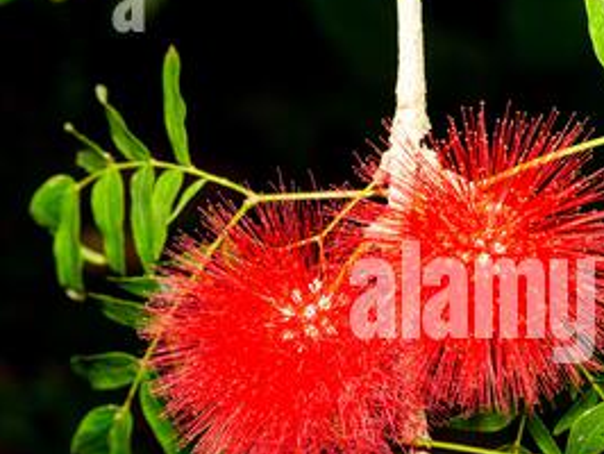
depth from camera for the smaller red flower near [509, 259]
I need it in metres. No need to be exact.
Answer:
~0.32 m.
How long would a straight line from the smaller red flower near [509, 259] to the flower cluster near [466, 339] be? I need it in metres. No need to be exact.
Answer:
~0.02 m.
